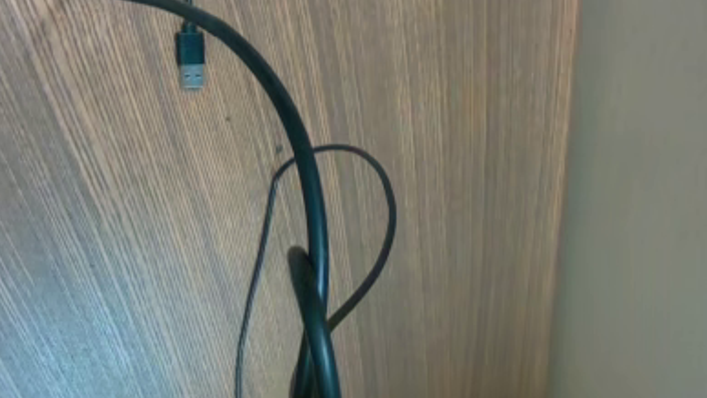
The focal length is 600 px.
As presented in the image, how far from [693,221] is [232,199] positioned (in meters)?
0.351

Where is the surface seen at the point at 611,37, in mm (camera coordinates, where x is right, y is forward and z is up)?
(198, 466, 124)

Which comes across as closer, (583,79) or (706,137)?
(706,137)

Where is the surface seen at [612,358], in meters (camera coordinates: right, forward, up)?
(0.259, 0.591, -0.160)

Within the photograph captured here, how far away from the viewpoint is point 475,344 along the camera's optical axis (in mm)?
575

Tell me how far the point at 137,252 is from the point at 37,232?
0.057 m

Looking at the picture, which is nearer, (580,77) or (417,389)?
(580,77)

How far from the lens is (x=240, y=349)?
42.0cm

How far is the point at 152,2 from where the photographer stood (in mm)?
298

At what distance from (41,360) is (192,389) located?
108mm

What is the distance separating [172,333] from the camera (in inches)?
15.12

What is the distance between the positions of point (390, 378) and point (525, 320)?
0.166m

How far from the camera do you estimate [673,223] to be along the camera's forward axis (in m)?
0.479

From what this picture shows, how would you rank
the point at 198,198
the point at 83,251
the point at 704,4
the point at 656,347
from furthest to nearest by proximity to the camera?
the point at 656,347
the point at 704,4
the point at 198,198
the point at 83,251

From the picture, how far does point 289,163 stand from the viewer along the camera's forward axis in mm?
381

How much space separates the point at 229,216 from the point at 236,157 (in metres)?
0.039

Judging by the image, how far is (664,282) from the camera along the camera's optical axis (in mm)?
506

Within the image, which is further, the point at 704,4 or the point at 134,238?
the point at 704,4

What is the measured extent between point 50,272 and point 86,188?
0.054 meters

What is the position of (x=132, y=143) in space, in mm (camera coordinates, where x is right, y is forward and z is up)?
(-122, 325, 31)

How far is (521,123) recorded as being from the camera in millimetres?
487

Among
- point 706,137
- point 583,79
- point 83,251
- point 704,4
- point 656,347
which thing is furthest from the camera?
point 656,347

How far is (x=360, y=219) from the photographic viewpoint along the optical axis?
435 mm
